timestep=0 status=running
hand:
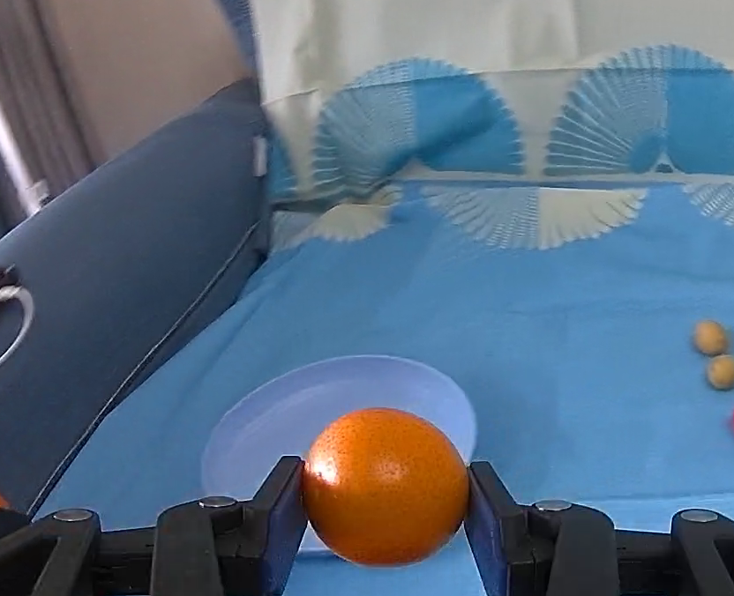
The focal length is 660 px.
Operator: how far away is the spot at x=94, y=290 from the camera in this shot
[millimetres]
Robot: From the viewpoint of this photo, the spot at x=94, y=290 is 536 mm away.
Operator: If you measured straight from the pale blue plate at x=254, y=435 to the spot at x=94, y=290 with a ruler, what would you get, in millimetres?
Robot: Between the pale blue plate at x=254, y=435 and the spot at x=94, y=290, the distance is 191 mm.
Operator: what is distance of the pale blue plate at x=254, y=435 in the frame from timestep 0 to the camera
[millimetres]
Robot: The pale blue plate at x=254, y=435 in the frame from timestep 0 appears at a camera distance of 492 mm.
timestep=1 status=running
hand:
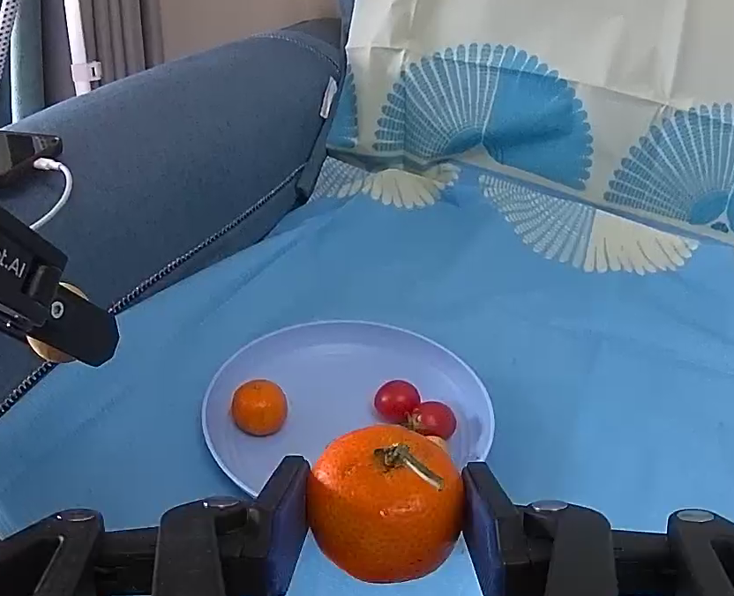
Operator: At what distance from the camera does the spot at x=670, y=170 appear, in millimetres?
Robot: From where the picture was taken, the spot at x=670, y=170 is about 671 mm away.
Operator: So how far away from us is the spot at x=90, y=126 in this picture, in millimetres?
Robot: The camera depth at the spot at x=90, y=126 is 514 mm.
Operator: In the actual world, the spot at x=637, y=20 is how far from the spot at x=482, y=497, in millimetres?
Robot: The 3D distance between the spot at x=637, y=20 and the spot at x=482, y=497 comes to 680 mm.
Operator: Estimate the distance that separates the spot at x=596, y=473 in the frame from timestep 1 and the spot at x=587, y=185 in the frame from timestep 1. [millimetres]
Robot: The Euclidean distance from the spot at x=596, y=473 in the frame from timestep 1 to the spot at x=587, y=185 in the frame from timestep 1 measures 398 mm.
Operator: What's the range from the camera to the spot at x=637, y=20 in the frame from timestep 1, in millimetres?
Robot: Looking through the camera, the spot at x=637, y=20 in the frame from timestep 1 is about 634 mm away.
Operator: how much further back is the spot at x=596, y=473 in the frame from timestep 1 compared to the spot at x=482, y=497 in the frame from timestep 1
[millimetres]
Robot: The spot at x=596, y=473 in the frame from timestep 1 sits deeper in the scene than the spot at x=482, y=497 in the frame from timestep 1, by 307 mm.
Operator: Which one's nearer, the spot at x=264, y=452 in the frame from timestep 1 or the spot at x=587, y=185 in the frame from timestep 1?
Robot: When the spot at x=264, y=452 in the frame from timestep 1 and the spot at x=587, y=185 in the frame from timestep 1 are compared by distance to the camera, the closer is the spot at x=264, y=452 in the frame from timestep 1.
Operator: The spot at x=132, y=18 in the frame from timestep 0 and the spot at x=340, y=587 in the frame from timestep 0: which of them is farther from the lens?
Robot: Of the spot at x=132, y=18 in the frame from timestep 0 and the spot at x=340, y=587 in the frame from timestep 0, the one farther from the camera is the spot at x=132, y=18 in the frame from timestep 0.
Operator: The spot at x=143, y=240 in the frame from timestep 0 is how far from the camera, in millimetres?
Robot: The spot at x=143, y=240 in the frame from timestep 0 is at a depth of 610 mm.
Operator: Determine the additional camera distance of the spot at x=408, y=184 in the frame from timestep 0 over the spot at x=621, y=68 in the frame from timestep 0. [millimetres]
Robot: The range offset of the spot at x=408, y=184 in the frame from timestep 0 beyond the spot at x=621, y=68 in the frame from timestep 0 is 123 mm.
